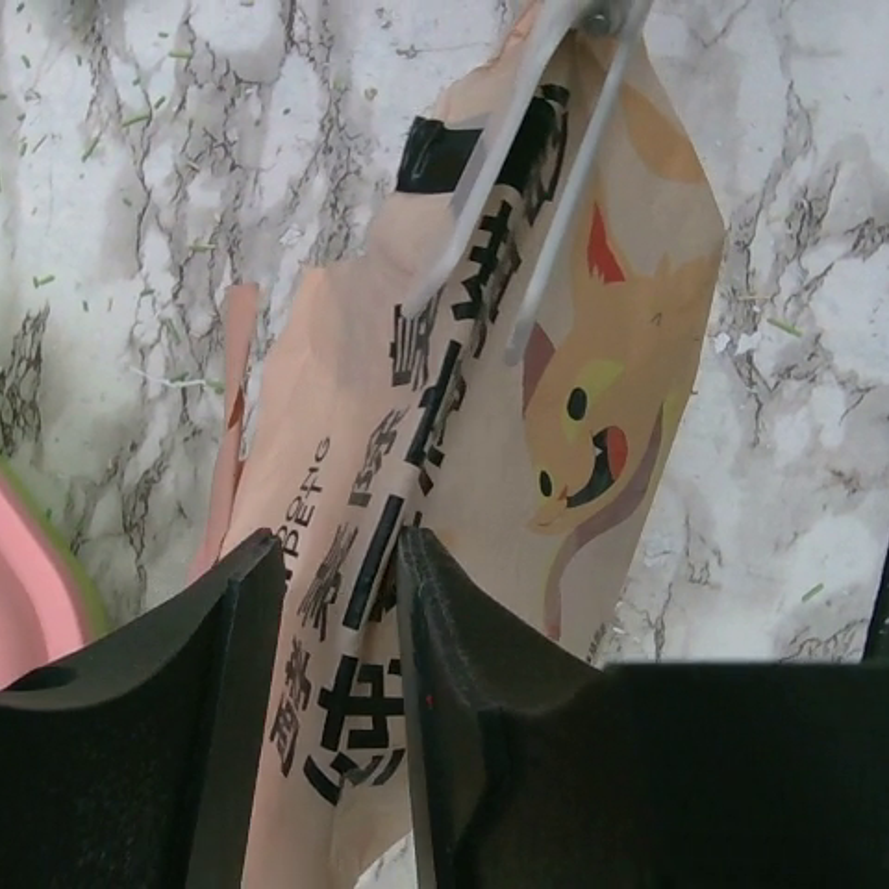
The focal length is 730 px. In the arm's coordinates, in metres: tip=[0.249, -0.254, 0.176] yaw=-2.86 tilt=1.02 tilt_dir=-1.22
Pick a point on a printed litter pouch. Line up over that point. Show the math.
Printed litter pouch: at (397, 421)
Where the gripper would land: (338, 544)
Error right in the picture ≈ 0.012 m
Error up in the picture ≈ 0.025 m
Picture right, in the arm's axes = (cos(yaw), sin(yaw)) = (cos(-2.86), sin(-2.86)) = (-0.961, -0.278)
Picture up, in the arm's axes = (-sin(yaw), cos(yaw)) = (0.278, -0.961)
Move = error right × picture right + error up × picture up = 0.012 × (-0.961, -0.278) + 0.025 × (0.278, -0.961) = (-0.005, -0.027) m
New position = tip + move = (0.249, -0.254) + (-0.005, -0.027) = (0.244, -0.281) m
Length of the move = √((-0.005)² + (-0.027)²) = 0.027 m
Already lined up (within 0.02 m)? 0.027 ≥ 0.02, so no
